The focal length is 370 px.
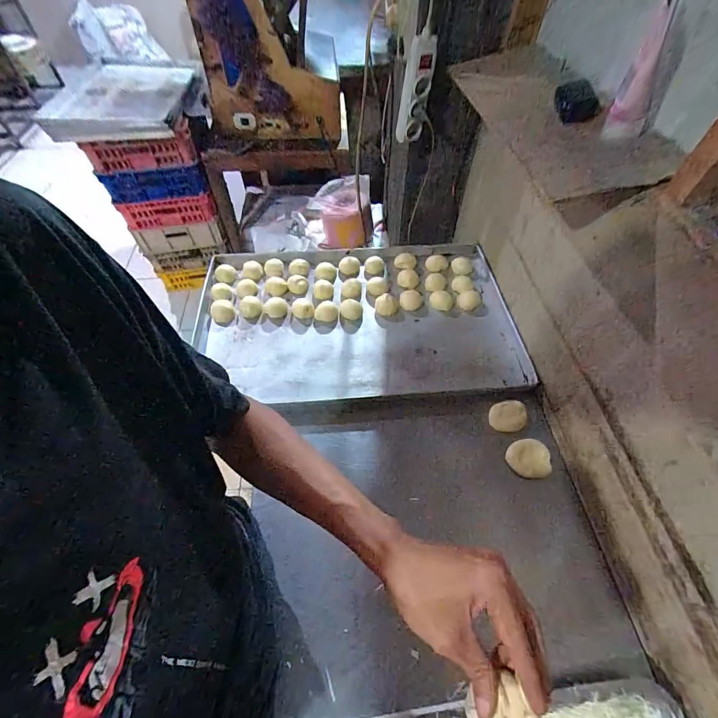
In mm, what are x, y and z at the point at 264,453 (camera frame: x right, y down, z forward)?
(-94, 94, 363)

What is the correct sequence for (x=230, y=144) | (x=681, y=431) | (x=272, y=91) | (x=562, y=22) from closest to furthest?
(x=681, y=431) → (x=562, y=22) → (x=272, y=91) → (x=230, y=144)

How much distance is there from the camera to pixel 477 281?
3.102 feet

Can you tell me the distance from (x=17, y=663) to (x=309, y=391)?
0.565 m

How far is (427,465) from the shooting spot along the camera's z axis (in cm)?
69.3

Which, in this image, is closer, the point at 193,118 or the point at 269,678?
the point at 269,678

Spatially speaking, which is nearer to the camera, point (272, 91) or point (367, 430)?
point (367, 430)

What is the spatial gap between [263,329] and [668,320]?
2.365 feet

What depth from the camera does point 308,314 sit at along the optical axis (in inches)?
33.61

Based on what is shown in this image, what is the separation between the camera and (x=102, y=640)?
203 millimetres

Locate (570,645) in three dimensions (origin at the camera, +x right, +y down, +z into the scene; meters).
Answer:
(0.317, 0.430, 0.549)

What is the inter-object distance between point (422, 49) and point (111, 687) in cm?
109.6

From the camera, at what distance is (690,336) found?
429mm

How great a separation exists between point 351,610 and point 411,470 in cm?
24.2

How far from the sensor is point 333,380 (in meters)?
0.762

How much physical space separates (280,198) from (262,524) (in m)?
1.967

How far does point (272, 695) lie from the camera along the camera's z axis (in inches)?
18.84

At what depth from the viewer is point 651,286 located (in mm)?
489

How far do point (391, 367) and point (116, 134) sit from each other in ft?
4.930

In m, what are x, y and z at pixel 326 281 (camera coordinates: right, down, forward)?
(-0.081, -0.196, 0.918)

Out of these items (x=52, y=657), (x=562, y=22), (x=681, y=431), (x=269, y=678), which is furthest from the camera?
(x=562, y=22)

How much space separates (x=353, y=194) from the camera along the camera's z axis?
3.985 feet
